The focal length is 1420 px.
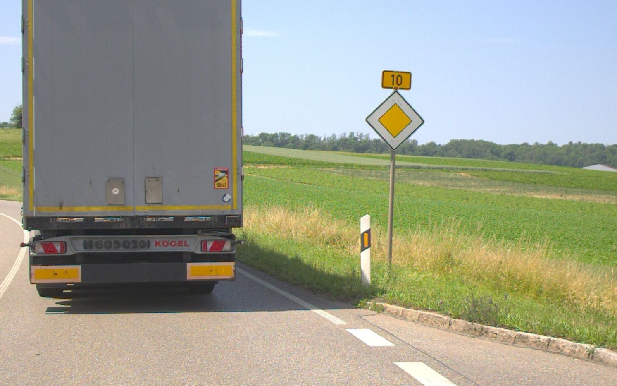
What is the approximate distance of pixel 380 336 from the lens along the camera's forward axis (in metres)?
14.3

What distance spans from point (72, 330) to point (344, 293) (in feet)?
15.4

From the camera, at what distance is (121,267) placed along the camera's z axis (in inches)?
667

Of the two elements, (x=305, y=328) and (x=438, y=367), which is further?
(x=305, y=328)

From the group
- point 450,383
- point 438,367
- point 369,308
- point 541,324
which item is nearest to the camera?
point 450,383

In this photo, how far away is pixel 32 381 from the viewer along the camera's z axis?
434 inches

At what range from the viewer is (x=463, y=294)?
687 inches

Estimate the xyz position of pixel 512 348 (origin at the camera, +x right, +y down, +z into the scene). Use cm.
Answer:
(192, 145, 1338)

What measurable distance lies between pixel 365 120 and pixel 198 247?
3.90 meters

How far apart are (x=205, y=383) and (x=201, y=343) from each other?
8.89 ft

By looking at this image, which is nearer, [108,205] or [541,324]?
[541,324]

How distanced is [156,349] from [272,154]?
3.54 metres

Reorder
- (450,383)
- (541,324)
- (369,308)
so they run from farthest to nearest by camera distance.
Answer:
(369,308), (541,324), (450,383)

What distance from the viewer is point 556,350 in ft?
41.6

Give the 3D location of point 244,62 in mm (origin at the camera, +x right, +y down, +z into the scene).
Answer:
(-708, -1427, 15622)

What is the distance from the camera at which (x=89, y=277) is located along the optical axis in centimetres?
1598

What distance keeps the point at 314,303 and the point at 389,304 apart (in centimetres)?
177

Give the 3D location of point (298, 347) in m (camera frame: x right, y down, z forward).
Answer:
(-0.10, 1.45, 13.38)

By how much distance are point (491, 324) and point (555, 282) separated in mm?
5970

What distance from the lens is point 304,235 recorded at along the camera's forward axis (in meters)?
32.8

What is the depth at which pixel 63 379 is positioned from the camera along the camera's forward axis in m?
11.3

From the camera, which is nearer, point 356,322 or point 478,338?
point 478,338

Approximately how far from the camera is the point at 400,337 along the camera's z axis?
47.0ft
